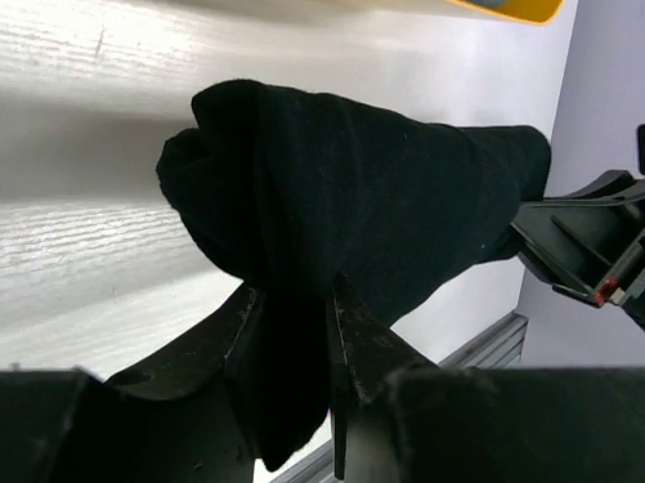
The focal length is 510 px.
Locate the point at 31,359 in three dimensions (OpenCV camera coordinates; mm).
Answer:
(-130, 53, 224)

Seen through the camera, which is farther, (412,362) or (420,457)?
(412,362)

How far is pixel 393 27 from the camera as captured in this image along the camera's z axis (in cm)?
36.8

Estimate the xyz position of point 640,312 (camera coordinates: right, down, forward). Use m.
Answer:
(0.228, 0.051, 0.361)

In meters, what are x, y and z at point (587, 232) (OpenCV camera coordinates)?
(0.180, -0.006, 0.341)

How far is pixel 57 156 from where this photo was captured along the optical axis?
0.688 feet

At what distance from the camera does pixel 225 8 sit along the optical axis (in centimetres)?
25.4

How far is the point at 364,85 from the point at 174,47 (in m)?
0.160

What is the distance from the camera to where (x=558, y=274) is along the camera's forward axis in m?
0.342

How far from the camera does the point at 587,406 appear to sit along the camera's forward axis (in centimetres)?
3.3

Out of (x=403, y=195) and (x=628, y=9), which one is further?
(x=628, y=9)

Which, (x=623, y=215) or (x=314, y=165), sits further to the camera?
(x=623, y=215)

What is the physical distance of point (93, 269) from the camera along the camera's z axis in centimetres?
23.6

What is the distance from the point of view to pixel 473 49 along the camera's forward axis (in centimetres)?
47.5

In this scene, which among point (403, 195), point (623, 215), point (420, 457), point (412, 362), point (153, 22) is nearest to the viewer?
point (420, 457)

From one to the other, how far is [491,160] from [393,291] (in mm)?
117

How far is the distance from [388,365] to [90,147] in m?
0.190

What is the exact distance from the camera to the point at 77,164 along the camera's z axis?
21.7cm

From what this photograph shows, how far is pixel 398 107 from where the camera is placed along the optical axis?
0.400m

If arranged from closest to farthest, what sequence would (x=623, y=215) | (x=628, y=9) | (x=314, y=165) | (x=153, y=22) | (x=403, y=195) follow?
(x=314, y=165)
(x=403, y=195)
(x=153, y=22)
(x=623, y=215)
(x=628, y=9)

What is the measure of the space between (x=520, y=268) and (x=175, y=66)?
0.665m

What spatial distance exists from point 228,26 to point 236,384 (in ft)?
0.757

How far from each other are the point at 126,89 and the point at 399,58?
0.751 feet
